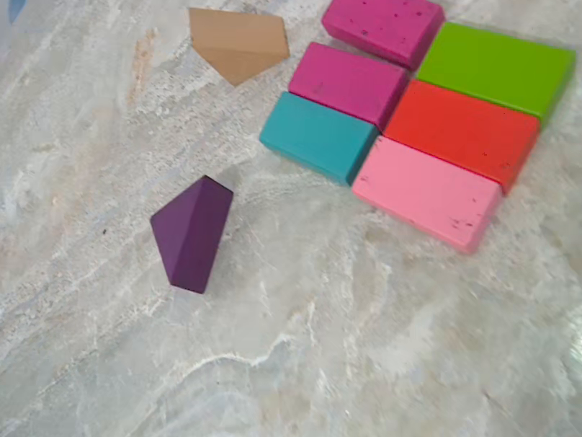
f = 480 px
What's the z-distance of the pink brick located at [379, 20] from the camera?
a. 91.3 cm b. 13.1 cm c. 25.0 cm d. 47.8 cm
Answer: c. 25.0 cm
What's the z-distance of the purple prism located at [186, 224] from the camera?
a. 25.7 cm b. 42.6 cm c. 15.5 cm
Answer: a. 25.7 cm
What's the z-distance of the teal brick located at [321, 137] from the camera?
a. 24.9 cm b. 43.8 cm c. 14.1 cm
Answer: a. 24.9 cm
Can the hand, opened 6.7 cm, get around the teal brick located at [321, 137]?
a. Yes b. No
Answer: a. Yes
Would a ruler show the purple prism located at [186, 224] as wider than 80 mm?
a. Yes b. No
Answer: b. No
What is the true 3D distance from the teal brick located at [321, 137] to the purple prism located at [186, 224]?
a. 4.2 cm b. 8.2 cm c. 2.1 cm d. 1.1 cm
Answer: b. 8.2 cm
